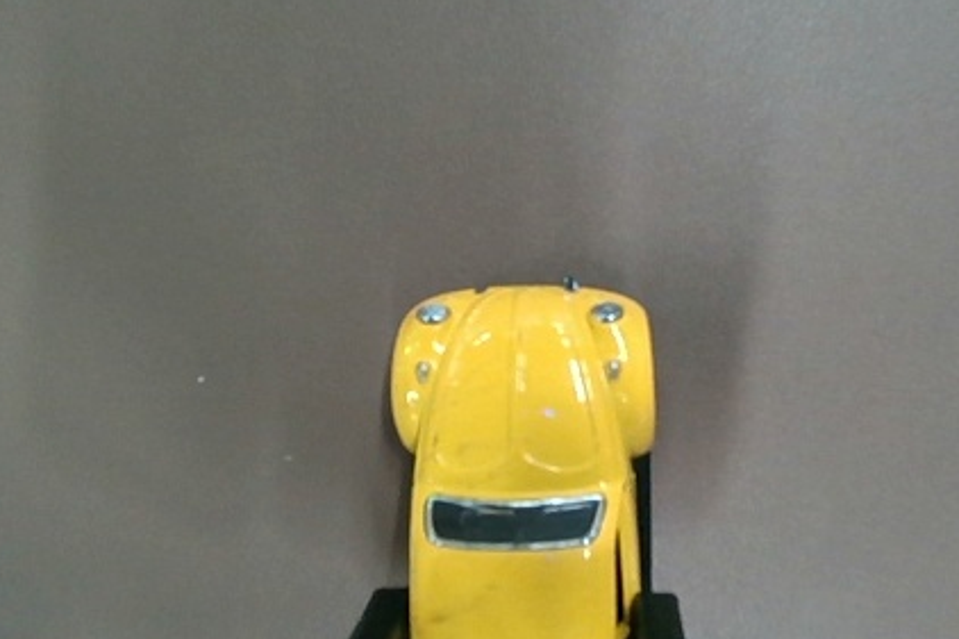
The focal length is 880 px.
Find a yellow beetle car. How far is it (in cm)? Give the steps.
Pixel: (523, 410)
Edge pixels: (410, 561), (641, 561)
Apparent size = 641 - 410 = 231 px
True size: about 4.0 cm
Depth = focal length * true size / apparent size = 880 * 4.0 / 231 = 15.2 cm
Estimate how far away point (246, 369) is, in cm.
17.2
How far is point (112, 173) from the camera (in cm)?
16.8
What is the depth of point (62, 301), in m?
0.170
